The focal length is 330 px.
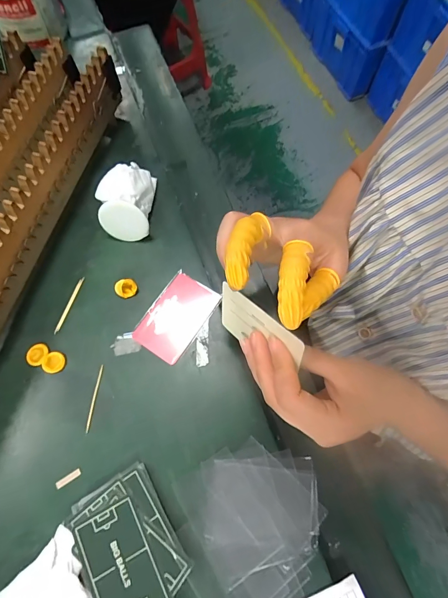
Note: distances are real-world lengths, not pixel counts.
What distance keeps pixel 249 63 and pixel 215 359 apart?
1.666 m

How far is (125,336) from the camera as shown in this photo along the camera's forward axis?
1.097ft

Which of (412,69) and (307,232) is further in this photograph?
(412,69)

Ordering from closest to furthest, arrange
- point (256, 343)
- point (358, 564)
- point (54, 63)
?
point (256, 343), point (358, 564), point (54, 63)

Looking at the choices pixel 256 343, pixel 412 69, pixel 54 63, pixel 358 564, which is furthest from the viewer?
pixel 412 69

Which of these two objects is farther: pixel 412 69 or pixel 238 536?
pixel 412 69

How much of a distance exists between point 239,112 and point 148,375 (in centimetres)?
141.4

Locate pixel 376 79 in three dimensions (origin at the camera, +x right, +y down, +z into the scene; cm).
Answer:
(63.7, -92.0, 137.5)

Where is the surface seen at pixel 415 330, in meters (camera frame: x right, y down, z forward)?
(0.167, 0.028, 0.288)

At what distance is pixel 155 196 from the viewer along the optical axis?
38.8 centimetres

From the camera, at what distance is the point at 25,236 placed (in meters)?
0.322

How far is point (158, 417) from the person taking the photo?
0.305 metres

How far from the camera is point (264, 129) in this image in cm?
140.3

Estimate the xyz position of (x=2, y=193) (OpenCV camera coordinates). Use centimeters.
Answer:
(-23.2, -11.0, 34.4)

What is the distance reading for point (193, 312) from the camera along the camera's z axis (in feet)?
1.122

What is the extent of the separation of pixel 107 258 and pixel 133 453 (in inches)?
7.95

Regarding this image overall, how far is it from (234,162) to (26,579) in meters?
1.335

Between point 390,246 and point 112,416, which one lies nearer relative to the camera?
point 390,246

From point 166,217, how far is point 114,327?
0.140 meters

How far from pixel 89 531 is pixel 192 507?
8.5 cm

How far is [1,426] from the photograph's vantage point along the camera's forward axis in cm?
30.7

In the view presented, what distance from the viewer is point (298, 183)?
131.3 cm

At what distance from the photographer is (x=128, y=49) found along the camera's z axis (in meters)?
0.478
